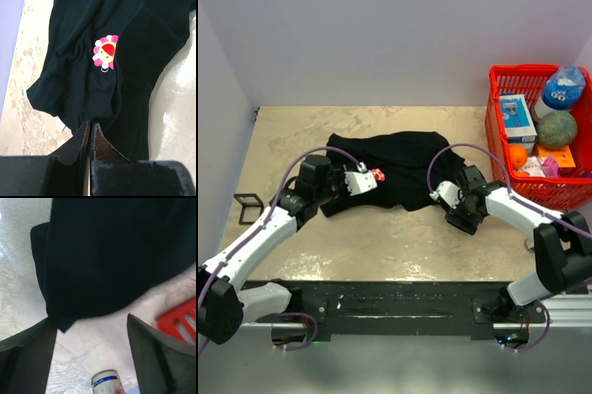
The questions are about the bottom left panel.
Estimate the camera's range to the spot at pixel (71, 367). Around 0.246m.
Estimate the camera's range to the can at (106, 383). Around 0.266m.
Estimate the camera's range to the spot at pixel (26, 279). Around 0.136m.
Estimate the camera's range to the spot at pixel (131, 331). Around 0.133m.
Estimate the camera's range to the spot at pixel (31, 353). Around 0.084m.
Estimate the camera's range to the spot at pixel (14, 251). Around 0.119m.
